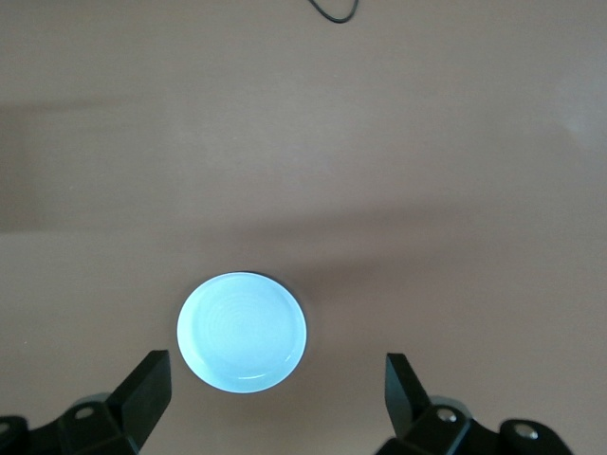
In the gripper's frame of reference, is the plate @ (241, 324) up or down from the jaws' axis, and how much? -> You'd move 12.4 cm down.
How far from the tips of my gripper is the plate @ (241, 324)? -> I'd put it at 39.2 cm.
